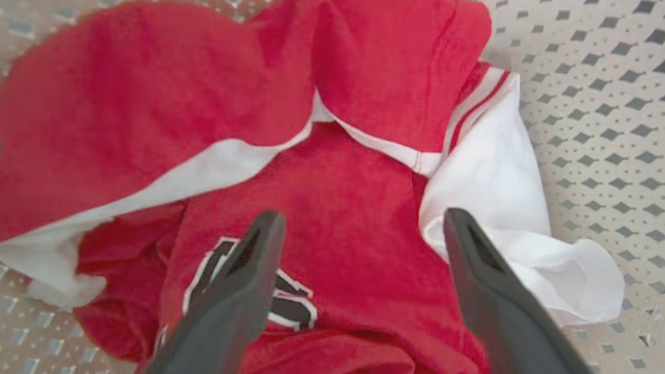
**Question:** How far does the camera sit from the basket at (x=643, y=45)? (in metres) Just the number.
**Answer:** 0.141

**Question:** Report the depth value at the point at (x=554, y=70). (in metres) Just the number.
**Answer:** 0.177

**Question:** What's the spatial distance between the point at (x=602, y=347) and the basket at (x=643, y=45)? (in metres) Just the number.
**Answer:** 0.141

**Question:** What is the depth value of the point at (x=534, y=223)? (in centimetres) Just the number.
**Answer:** 18.4

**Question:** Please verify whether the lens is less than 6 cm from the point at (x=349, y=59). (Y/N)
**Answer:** N

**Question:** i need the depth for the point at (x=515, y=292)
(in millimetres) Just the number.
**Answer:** 76

